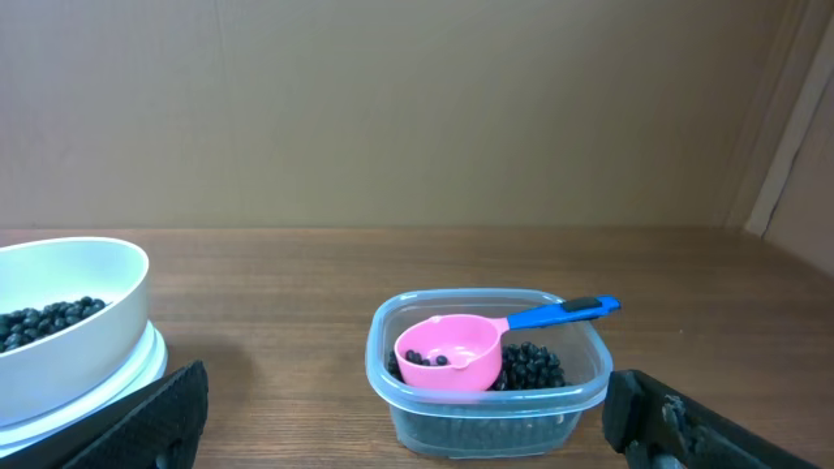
the bowl at [65, 269] distance from fingertips (mm): 393
fingers to the scoop at [456, 336] forward along the gripper's axis (mm): 180
sideways alignment to the scoop at [456, 336] (mm; positive means right): 31
